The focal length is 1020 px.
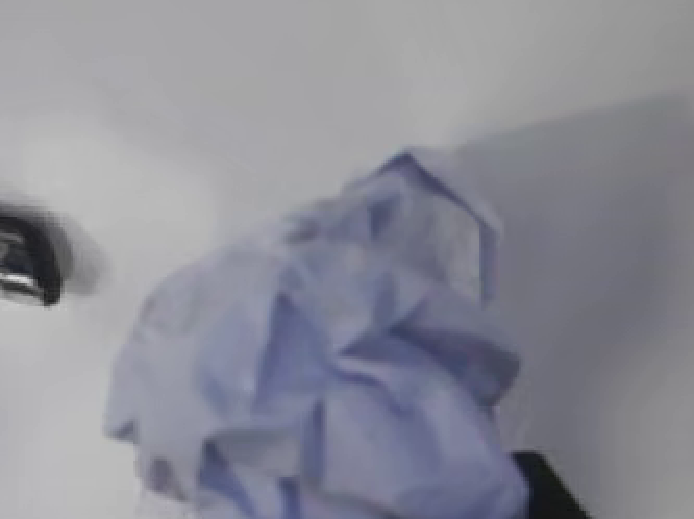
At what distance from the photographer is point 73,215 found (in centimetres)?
17.4

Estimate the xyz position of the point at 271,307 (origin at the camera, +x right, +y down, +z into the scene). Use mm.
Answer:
(-7, 4, 92)

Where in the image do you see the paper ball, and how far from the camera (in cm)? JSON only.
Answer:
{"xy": [328, 415], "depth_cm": 8.9}

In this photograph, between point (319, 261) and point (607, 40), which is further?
point (607, 40)

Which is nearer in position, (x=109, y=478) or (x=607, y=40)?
(x=607, y=40)

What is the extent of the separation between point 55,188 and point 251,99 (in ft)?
0.12

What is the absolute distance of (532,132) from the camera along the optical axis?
0.16 meters

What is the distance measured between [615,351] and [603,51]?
4.9 cm

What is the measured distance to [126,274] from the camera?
17.5 centimetres

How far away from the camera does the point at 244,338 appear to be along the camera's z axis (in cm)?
9.2

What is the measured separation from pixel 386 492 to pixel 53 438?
10.8cm

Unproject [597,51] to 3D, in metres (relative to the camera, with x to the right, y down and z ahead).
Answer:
(0.039, -0.033, 0.160)

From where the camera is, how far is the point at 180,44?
16.7cm

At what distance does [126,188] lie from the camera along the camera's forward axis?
172mm

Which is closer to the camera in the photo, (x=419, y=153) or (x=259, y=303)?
(x=259, y=303)

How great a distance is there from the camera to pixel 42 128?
0.566 feet

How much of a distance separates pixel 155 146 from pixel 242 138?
0.048 feet

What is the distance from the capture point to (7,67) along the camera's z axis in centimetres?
17.1
